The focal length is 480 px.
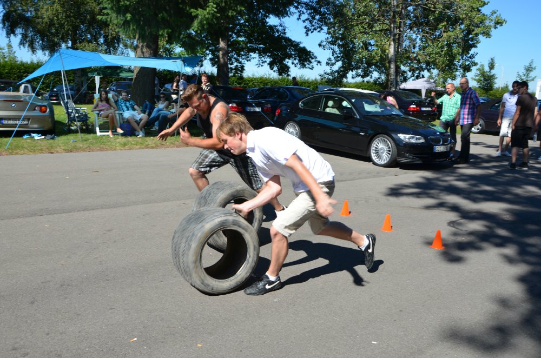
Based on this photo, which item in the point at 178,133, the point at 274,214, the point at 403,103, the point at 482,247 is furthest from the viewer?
the point at 403,103

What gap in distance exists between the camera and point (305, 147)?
408cm

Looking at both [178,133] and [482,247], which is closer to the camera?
[482,247]

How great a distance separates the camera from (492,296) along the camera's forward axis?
14.3 ft

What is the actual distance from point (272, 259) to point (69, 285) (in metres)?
1.82

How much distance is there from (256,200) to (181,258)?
786 mm

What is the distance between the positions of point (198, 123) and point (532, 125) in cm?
808

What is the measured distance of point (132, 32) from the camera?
16.4 metres

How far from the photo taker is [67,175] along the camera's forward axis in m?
9.05

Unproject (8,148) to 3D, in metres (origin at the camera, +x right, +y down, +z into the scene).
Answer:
(-6.22, -0.73, 11.43)

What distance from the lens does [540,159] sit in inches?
514

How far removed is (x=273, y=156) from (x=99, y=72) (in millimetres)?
20088

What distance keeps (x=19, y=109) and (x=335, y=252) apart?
10.8 metres

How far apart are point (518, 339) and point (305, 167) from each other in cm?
205

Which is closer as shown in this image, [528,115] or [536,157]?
[528,115]

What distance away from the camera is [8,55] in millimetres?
42188

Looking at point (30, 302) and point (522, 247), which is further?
point (522, 247)

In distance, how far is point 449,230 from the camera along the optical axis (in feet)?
21.0

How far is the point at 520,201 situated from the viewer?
8.09 meters

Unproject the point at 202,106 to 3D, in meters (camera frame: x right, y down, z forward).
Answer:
(-0.81, -0.86, 5.71)

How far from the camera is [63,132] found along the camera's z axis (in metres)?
14.8

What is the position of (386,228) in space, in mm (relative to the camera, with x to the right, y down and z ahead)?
(1499, 640, 6211)

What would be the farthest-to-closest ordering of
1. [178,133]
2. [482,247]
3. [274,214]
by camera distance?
1. [178,133]
2. [274,214]
3. [482,247]
